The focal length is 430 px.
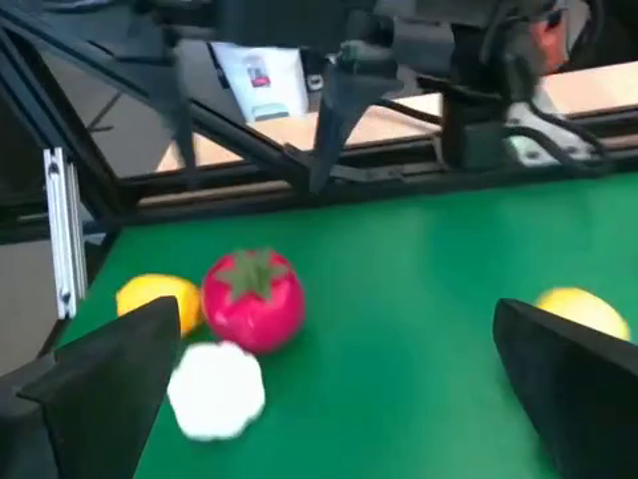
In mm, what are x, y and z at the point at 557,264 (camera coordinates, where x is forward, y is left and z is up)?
(313, -169, -18)

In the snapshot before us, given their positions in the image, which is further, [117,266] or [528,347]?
[117,266]

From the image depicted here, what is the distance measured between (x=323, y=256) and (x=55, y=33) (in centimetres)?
26.3

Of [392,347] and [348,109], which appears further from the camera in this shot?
[392,347]

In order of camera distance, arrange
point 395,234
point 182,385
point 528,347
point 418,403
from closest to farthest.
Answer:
point 528,347, point 182,385, point 418,403, point 395,234

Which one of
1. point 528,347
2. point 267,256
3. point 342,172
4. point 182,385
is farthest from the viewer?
point 342,172

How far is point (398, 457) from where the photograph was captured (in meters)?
0.240

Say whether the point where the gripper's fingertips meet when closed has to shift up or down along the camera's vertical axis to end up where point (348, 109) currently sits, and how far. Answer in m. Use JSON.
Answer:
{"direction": "up", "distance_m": 0.086}

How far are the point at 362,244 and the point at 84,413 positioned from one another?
30.8 centimetres

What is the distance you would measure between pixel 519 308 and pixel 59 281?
39.8 centimetres

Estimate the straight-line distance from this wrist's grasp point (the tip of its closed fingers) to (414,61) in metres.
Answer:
0.151

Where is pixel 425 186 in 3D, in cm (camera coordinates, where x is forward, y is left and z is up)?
(38.8, -9.4, 4.6)

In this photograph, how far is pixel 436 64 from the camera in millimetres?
213

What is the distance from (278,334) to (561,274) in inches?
7.87

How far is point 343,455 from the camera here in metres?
0.245

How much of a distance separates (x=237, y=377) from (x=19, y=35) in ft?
1.001

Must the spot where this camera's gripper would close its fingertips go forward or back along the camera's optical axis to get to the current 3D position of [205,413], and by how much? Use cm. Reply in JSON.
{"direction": "forward", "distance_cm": 12.3}

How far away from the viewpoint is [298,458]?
248 millimetres

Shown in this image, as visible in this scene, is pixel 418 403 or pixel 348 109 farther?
pixel 418 403

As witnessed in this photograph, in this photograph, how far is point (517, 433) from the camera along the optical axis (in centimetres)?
23.8

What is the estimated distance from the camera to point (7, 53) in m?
0.318

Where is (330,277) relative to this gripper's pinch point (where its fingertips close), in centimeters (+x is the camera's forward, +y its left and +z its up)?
(23.4, -0.3, -1.1)

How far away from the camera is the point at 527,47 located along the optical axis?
0.293 m

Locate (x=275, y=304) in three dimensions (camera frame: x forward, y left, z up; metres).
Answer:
(0.267, 0.027, -0.040)

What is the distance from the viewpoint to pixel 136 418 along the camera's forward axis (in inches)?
3.26

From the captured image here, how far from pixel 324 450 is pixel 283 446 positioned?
2.5 cm

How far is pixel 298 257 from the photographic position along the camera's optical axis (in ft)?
1.202
